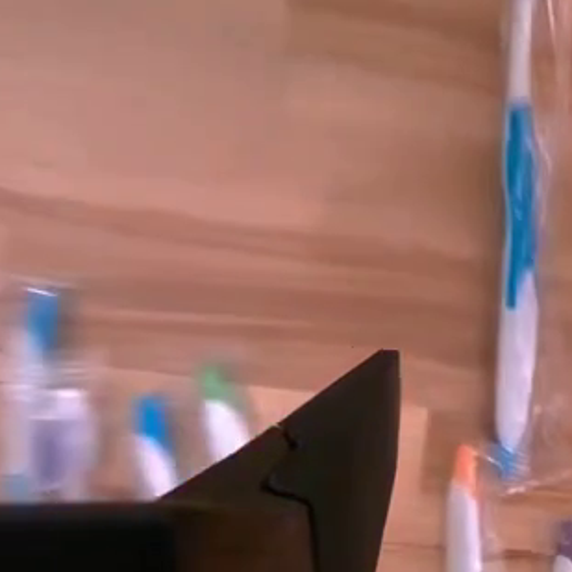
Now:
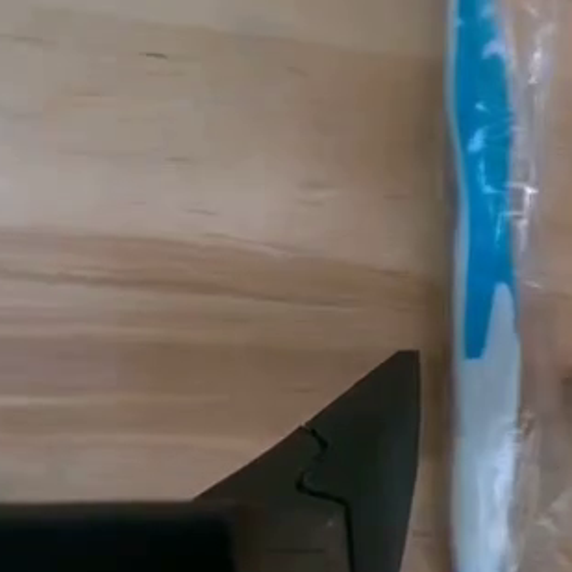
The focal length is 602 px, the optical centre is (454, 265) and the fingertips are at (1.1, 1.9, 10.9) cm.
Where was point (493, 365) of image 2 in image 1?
[522, 315]
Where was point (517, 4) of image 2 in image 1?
[540, 116]
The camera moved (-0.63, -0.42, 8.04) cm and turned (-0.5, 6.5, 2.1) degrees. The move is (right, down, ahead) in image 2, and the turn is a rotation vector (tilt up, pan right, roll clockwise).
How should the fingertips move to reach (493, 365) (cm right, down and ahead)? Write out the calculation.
Match in image 1: (522, 315)
Lens distortion: small
With the camera's turn undone = (522, 315) rotated by (0.5, -6.5, -2.1) degrees = (455, 308)
Disparity in y = 308 − 365 = -57 px
Pixels from centre = 308 − 265 = 43 px
Depth = (focal length × move down − pixels from centre × move ahead) / disparity = (602 × (-0.42) − 43 × 8.04) / (-57) = (-252.84 − 345.72) / (-57) = -598.56 / (-57) = 10.5 cm
Right of the camera = (x − centre x) × depth / focal length = (493 − 454) × 10.5 / 602 = 0.7 cm
Down from the camera = (y − centre y) × depth / focal length = (365 − 265) × 10.5 / 602 = 1.7 cm
From the fingertips = (right, down, depth) − fingertips = (0.7, 1.7, 10.5) − (1.1, 1.9, 10.9) = (-0.4, -0.2, -0.4) cm
Would closing now pinch that exact spot? yes
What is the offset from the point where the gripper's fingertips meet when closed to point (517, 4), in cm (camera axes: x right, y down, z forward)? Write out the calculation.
Match in image 1: (540, 116)
Lens distortion: small
With the camera's turn undone = (540, 116) rotated by (0.5, -6.5, -2.1) degrees = (466, 110)
Disparity in y = 110 − 4 = 106 px
Pixels from centre = 110 − 265 = -155 px
Depth = (focal length × move down − pixels from centre × move ahead) / disparity = (602 × (-0.42) − (-155) × 8.04) / 106 = (-252.84 − (-1246.2)) / 106 = 993.36 / 106 = 9.4 cm
Right of the camera = (x − centre x) × depth / focal length = (517 − 454) × 9.4 / 602 = 1.0 cm
Down from the camera = (y − centre y) × depth / focal length = (4 − 265) × 9.4 / 602 = -4.1 cm
From the fingertips = (right, down, depth) − fingertips = (1.0, -4.1, 9.4) − (1.1, 1.9, 10.9) = (-0.1, -6.0, -1.5) cm
Would closing now pinch that exact spot? no
